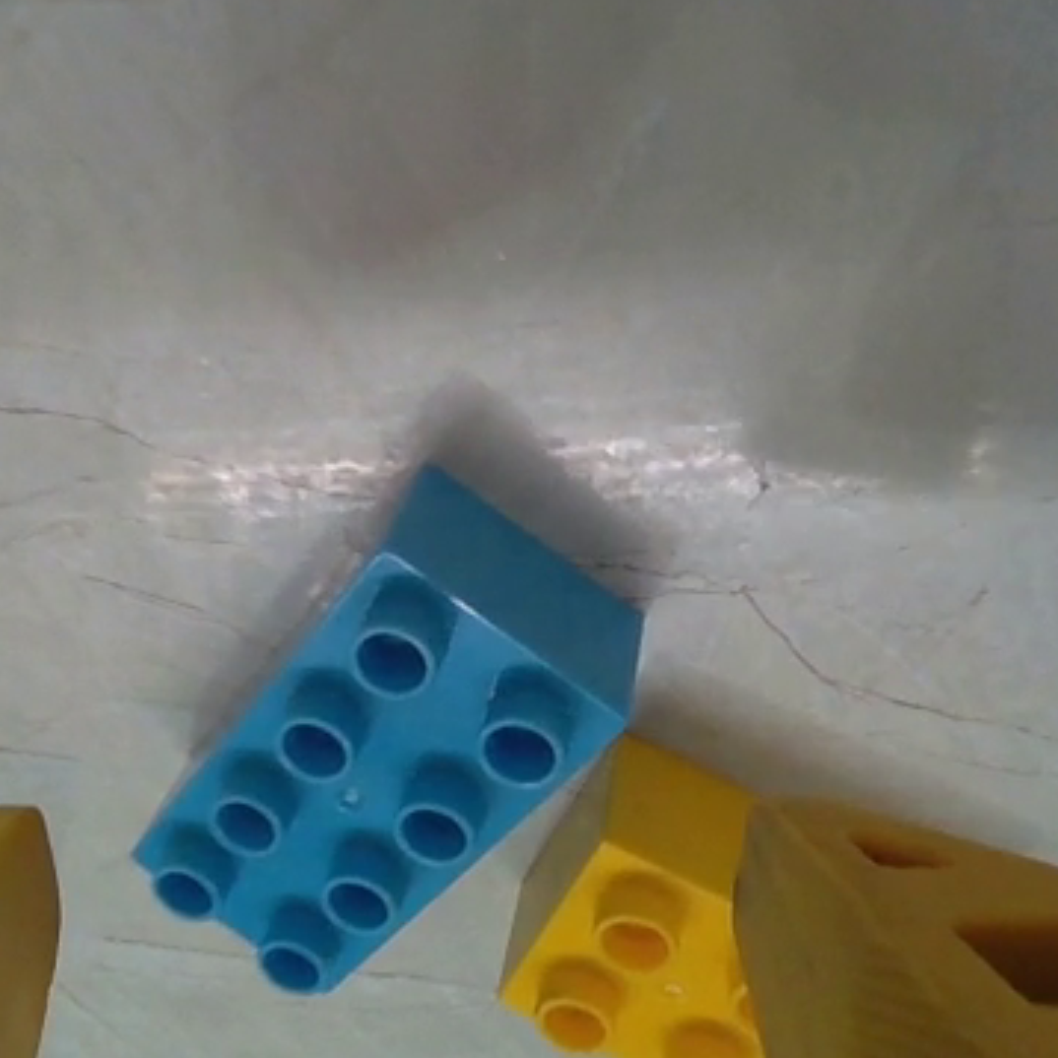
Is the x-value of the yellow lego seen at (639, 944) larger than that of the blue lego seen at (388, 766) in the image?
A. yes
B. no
A
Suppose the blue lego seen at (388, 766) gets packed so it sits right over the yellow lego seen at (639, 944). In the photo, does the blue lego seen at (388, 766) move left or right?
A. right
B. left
A
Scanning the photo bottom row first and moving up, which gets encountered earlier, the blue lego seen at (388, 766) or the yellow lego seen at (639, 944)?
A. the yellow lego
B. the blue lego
A
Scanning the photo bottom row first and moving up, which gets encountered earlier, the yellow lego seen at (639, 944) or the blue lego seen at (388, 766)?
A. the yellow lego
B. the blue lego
A
